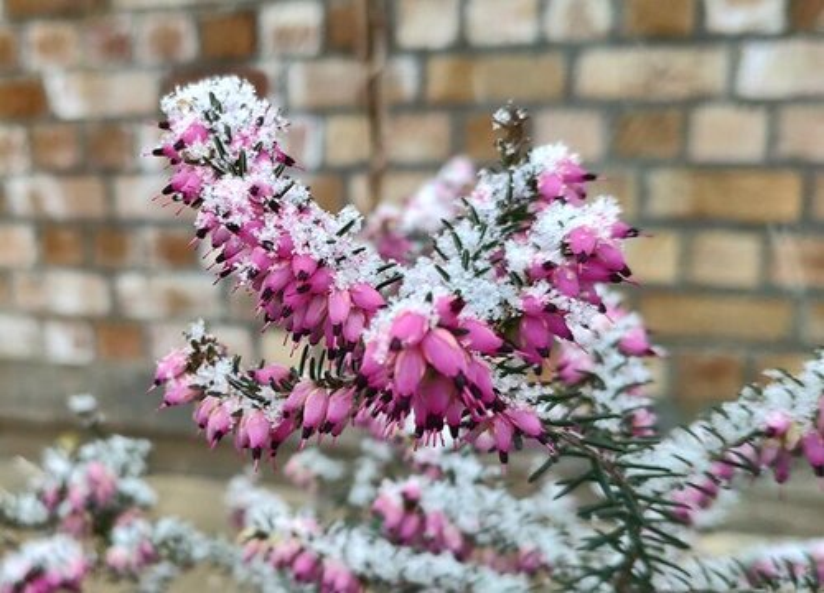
Along the viewing direction, how far away is the red brick at <717, 317>? Answer in feet. Number only.

6.4

Tell me the distance between the camera and the weathered brick at <725, 195>. Answer in feet. Number only.

6.3

What distance is point <89, 180> from the camera at? Answer in feet. Number only.

7.2

For the log: distance between the red brick at <717, 317> and the weathered brick at <725, 195>? Answer in feet. Number only.

0.6

Need the closer of point <226, 468> and point <696, 160> to the camera.

point <696, 160>

Estimate depth: point <43, 124>. Answer in feet. Number only.

7.2

Measure the straight-line distance from point <43, 124> to point <226, 468>. Answer in feet. Number only.

2.1

How far off is point <696, 160> from point <89, 180>? Answer in feet. Number only.

3.2

